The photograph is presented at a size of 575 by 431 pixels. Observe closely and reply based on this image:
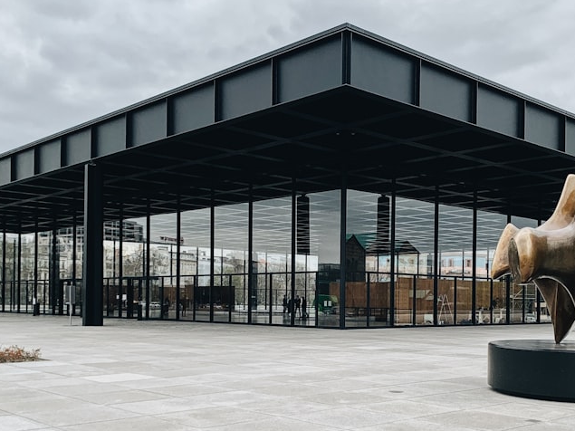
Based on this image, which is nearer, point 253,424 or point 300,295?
point 253,424

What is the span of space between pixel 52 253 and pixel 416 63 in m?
36.7

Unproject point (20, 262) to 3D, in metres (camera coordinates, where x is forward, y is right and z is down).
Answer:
(54.54, -18.92, 3.31)

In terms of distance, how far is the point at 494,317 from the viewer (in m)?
36.4

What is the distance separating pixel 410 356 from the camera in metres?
17.6

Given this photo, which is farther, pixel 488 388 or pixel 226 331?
pixel 226 331

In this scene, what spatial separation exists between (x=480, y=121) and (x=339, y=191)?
9.90 meters

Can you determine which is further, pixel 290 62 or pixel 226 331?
pixel 226 331

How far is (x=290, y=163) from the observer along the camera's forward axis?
98.6 feet

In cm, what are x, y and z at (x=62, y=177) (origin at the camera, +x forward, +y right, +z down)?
(3490, -1028, -173)

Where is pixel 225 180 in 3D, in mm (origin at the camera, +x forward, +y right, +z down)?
(34502, -2814, -1608)

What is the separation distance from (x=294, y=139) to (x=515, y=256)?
1516cm

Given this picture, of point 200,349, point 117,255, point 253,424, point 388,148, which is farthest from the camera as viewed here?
point 117,255

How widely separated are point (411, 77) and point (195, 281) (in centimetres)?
1997

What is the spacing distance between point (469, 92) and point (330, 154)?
744 cm

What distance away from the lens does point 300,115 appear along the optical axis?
22.2 meters

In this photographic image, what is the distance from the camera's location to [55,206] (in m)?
47.0

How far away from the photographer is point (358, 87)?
61.2 ft

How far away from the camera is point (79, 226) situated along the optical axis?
4902 centimetres

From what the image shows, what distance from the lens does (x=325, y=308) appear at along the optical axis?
99.0 feet

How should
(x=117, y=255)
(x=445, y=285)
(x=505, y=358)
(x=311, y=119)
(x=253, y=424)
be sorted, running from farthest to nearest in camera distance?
(x=117, y=255) > (x=445, y=285) > (x=311, y=119) > (x=505, y=358) > (x=253, y=424)

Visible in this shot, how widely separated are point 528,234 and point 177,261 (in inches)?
1133

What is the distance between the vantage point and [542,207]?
131 feet
